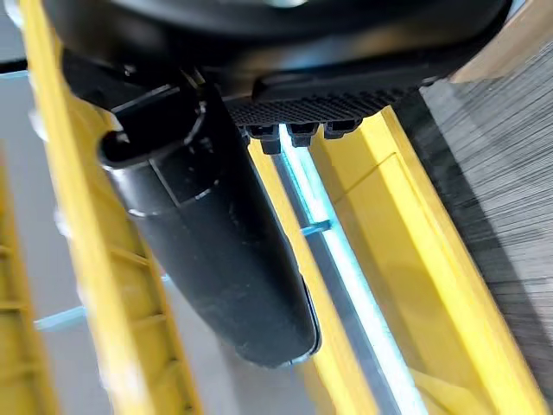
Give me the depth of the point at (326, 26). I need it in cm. 4.5 cm
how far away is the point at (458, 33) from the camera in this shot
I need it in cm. 4.7 cm
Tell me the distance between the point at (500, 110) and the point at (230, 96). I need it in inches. 31.7 in
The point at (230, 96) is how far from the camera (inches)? 2.3 in
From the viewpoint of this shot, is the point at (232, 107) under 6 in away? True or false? true
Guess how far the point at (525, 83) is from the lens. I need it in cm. 55.7 cm
